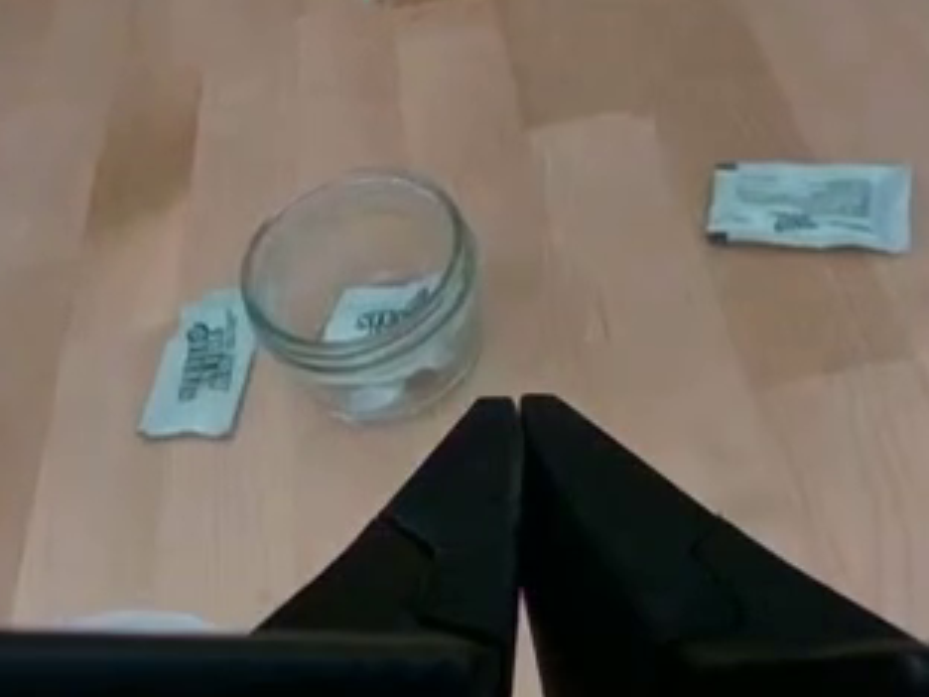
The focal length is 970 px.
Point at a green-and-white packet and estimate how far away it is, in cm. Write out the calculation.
Position in the image: (820, 207)
Endpoints: (710, 208), (909, 208)
Size in the image = 909 - 710 = 199 px
True size ≈ 6.1 cm
Depth = focal length * true size / size in the image = 970 * 6.1 / 199 = 29.7 cm
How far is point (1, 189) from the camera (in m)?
0.440
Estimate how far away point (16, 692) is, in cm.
3.5
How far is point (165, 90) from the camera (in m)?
0.455
